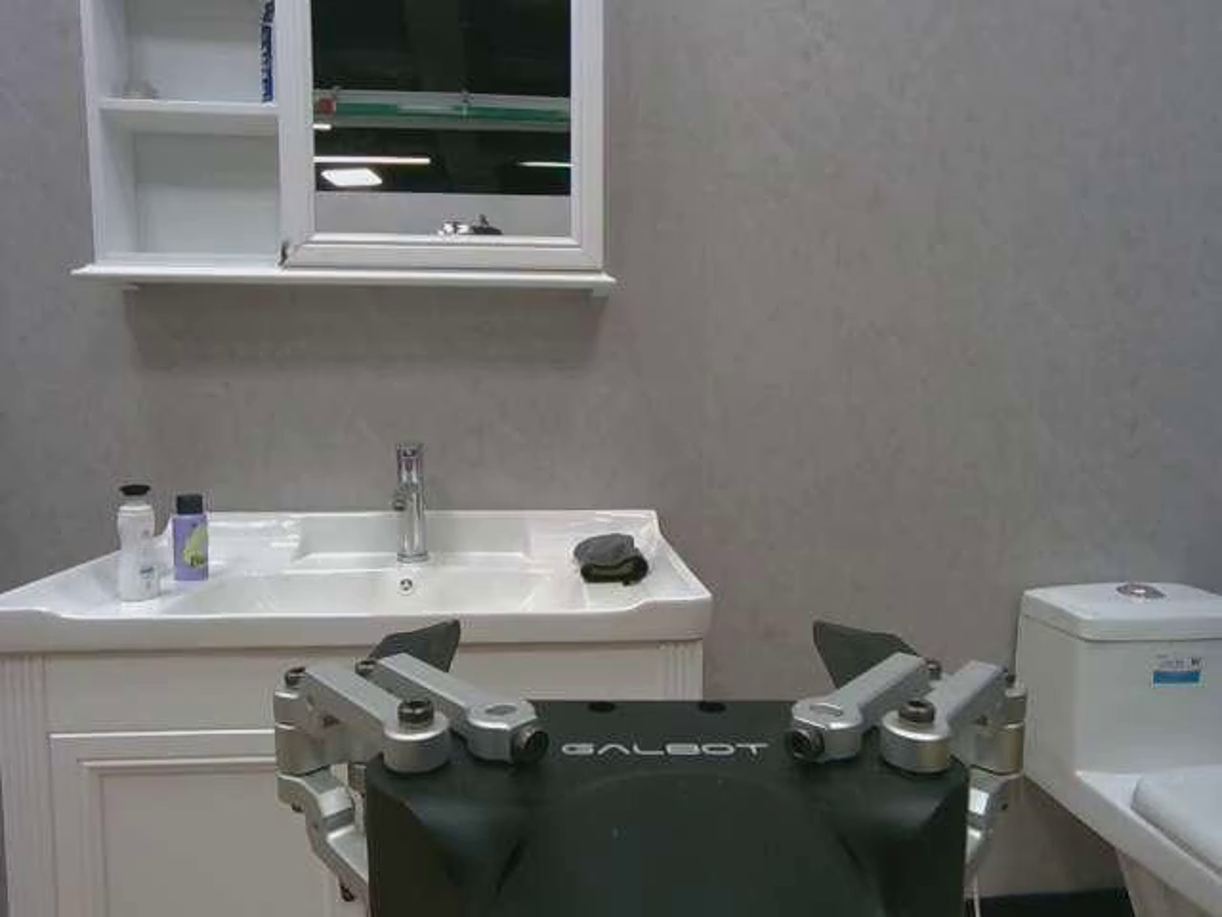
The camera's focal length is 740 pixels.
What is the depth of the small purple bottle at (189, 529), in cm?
104.1
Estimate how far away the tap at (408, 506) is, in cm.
117.5
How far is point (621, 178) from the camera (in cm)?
121.7
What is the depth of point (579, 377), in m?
1.244
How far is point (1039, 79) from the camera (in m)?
1.248
